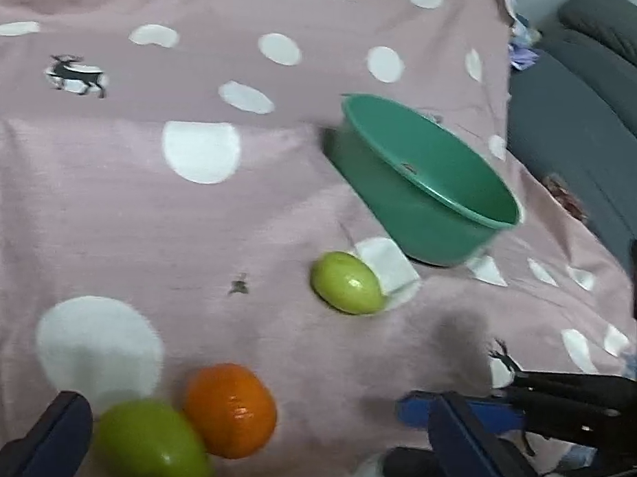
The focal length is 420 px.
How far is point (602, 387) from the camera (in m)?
0.16
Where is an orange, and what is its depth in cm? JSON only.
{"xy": [228, 406], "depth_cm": 16.7}
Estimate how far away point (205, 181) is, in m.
0.32
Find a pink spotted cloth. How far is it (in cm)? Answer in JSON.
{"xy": [41, 162], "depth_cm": 25.2}
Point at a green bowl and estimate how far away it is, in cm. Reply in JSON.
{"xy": [442, 202], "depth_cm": 29.7}
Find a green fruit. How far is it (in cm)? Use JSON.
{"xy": [144, 444], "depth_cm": 14.4}
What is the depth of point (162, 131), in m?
0.31
